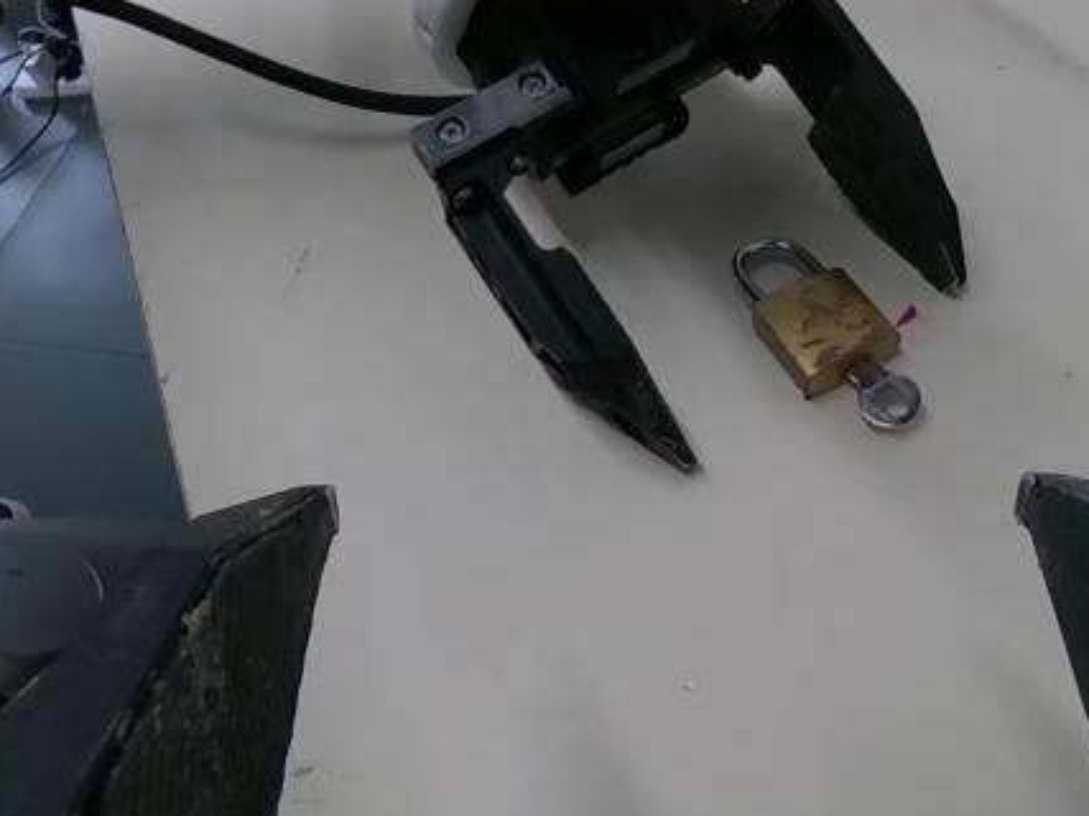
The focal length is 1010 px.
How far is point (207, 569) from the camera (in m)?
0.075
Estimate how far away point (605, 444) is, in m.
0.221
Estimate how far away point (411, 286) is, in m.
0.257
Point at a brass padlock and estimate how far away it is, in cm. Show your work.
Pixel: (819, 322)
Edge pixels: (785, 370), (871, 301)
Apparent size = sqrt((871 - 785)**2 + (370 - 301)**2) = 110 px
True size ~ 2.4 cm
Distance from the camera = focal length * true size / apparent size = 1010 * 2.4 / 110 = 22.0 cm
